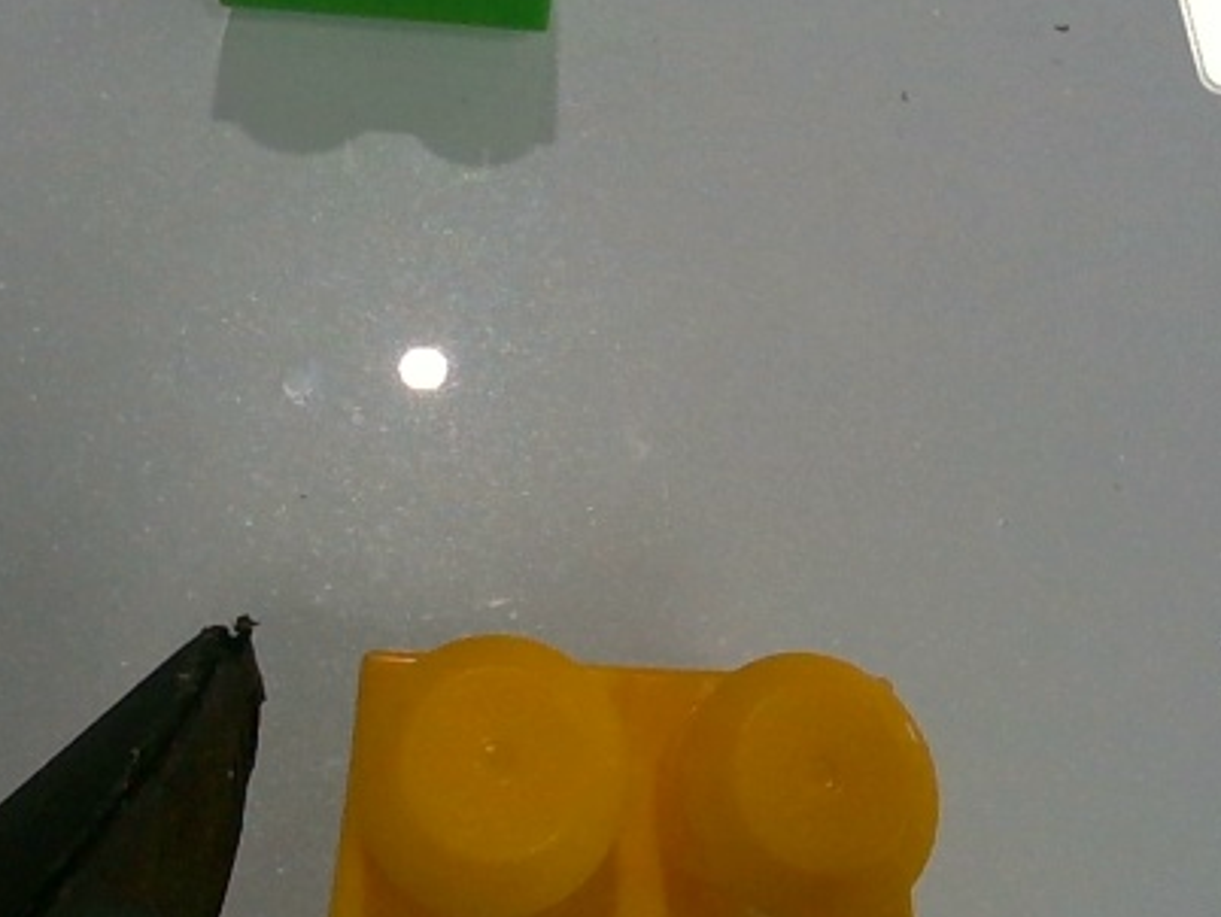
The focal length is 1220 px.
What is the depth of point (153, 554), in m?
0.18
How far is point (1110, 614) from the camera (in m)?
0.20
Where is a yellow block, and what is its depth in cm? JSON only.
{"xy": [542, 806], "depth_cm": 11.4}
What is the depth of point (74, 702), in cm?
17.3
